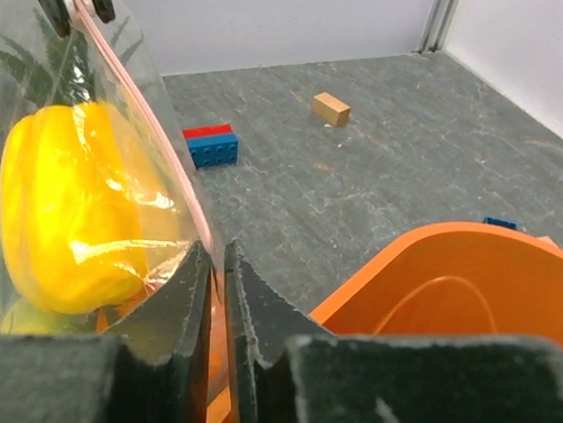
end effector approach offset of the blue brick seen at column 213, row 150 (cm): 32.5
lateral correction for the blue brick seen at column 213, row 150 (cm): left by 1.0
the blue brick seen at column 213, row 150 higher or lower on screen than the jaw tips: higher
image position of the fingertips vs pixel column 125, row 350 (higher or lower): higher
